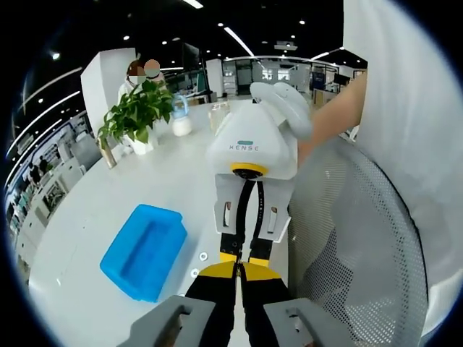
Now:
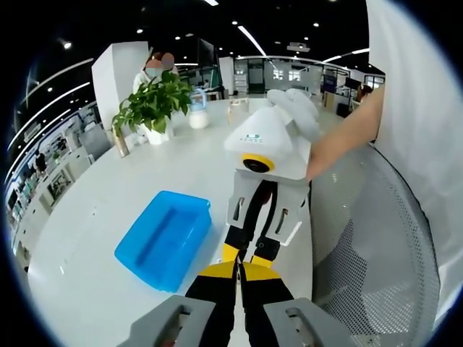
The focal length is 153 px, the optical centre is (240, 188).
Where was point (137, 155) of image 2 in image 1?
[124, 165]
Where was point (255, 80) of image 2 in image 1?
[243, 81]
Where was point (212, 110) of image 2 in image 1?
[194, 116]
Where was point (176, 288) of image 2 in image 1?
[155, 298]
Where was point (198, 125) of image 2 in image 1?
[181, 132]
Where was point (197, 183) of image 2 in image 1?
[176, 194]
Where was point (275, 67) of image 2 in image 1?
[263, 67]
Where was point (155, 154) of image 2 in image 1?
[141, 164]
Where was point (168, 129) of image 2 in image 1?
[151, 139]
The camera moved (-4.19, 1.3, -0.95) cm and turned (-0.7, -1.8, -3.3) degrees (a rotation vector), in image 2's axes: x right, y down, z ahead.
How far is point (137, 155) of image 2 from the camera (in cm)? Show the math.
In image 1: (124, 165)
Lens distortion: too large to triangulate
Depth by eye ≈ 58.1 cm
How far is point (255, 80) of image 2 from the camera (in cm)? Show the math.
In image 1: (243, 81)
Lens distortion: too large to triangulate
Depth by eye ≈ 454.7 cm
